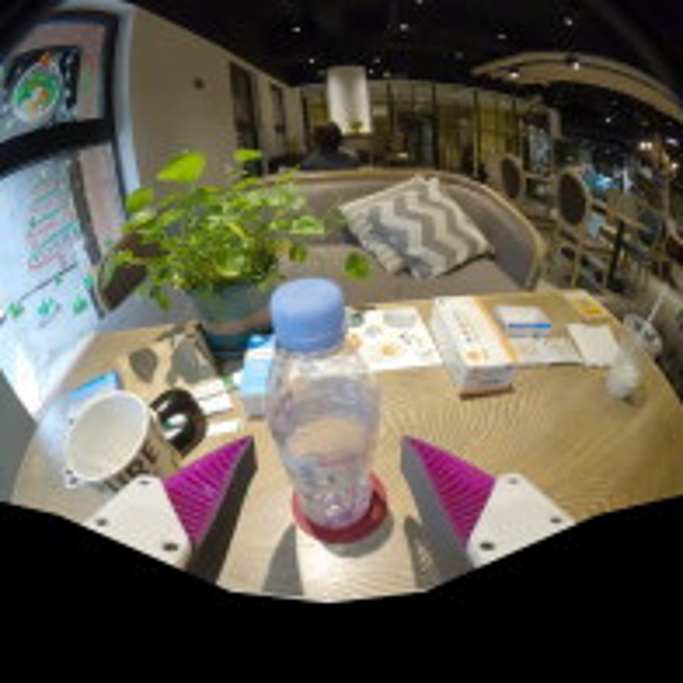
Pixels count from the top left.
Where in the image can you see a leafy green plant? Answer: (235, 235)
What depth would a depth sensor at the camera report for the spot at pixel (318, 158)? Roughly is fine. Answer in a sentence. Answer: Seen from the camera, the spot at pixel (318, 158) lies at a depth of 1.68 m.
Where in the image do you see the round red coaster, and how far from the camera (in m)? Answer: (343, 531), 0.23 m
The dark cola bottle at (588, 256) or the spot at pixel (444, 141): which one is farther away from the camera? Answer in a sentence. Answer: The camera can't see the dark cola bottle from here.
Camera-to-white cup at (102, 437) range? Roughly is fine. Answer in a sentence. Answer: From where the picture was taken, the white cup at (102, 437) is about 0.19 m away.
